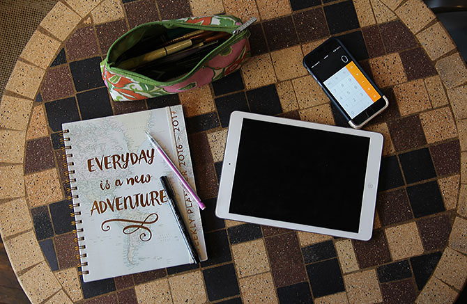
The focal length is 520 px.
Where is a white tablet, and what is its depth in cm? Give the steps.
Position in the image: (300, 175)
Edge pixels: (224, 163), (376, 189)
Size in the image = √((376 - 224)² + (189 - 163)²) = 154 px
True size ≈ 23.4 cm
Distance = focal length · true size / size in the image = 520 · 23.4 / 154 = 79.0 cm
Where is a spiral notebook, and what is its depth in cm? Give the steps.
Position in the image: (130, 193)
Edge pixels: (125, 114), (136, 271)
Size in the image = √((136 - 125)² + (271 - 114)²) = 157 px
True size ≈ 24.0 cm
Distance = focal length · true size / size in the image = 520 · 24.0 / 157 = 79.5 cm
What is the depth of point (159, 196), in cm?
78.9
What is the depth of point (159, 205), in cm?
78.8
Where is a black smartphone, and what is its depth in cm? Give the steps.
Position in the image: (345, 82)
Edge pixels: (316, 47), (373, 117)
Size in the image = √((373 - 316)² + (117 - 47)²) = 90 px
True size ≈ 13.8 cm
Distance = focal length · true size / size in the image = 520 · 13.8 / 90 = 79.7 cm
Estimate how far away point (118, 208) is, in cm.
78.5
